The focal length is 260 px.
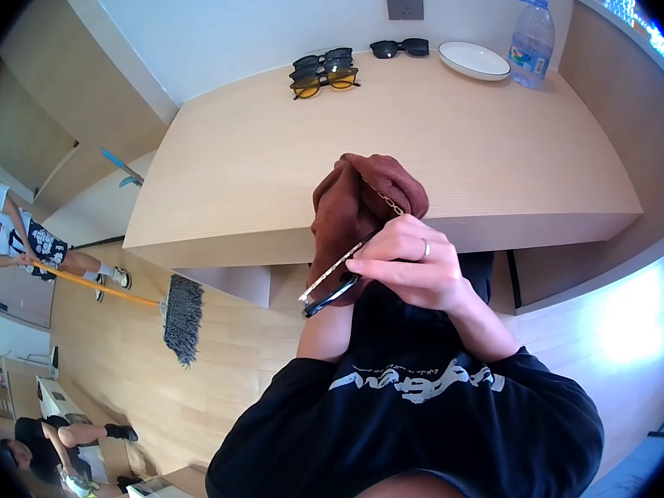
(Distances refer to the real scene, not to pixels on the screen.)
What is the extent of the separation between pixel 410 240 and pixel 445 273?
39 millimetres

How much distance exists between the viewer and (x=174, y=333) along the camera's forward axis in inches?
43.14

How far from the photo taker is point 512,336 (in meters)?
0.295

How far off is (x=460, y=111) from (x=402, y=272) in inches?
16.07

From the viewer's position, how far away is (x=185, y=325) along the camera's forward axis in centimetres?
111.9

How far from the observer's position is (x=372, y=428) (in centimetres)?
19.0

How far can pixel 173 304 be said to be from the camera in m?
1.161

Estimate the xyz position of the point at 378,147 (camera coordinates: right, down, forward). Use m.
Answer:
(0.086, -0.190, 0.446)

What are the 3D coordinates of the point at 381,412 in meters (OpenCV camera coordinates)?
(0.049, 0.162, 0.212)

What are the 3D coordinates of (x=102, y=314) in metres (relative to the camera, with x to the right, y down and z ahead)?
(-1.684, 0.480, 1.248)

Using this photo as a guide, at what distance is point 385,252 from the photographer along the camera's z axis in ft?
0.668

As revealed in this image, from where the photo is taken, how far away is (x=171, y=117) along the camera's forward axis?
22.34 inches

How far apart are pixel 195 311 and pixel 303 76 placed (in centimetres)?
116.9

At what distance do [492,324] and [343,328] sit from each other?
0.680 ft

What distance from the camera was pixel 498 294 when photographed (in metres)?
0.943

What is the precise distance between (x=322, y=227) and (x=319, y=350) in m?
0.185

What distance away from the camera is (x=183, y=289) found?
120.4 cm
